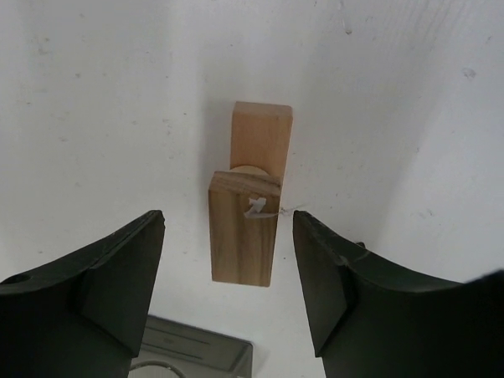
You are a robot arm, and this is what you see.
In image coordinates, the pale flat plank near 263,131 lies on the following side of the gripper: right.
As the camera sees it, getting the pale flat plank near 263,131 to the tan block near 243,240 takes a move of 0.010 m left, 0.051 m down and 0.020 m back.
